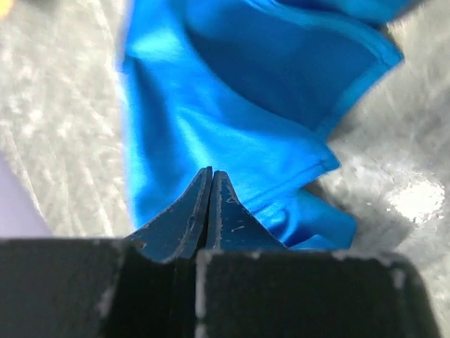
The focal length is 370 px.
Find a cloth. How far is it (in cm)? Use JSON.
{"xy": [254, 42], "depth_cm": 16.0}
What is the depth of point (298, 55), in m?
0.177
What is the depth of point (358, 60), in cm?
18.5
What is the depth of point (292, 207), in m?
0.211
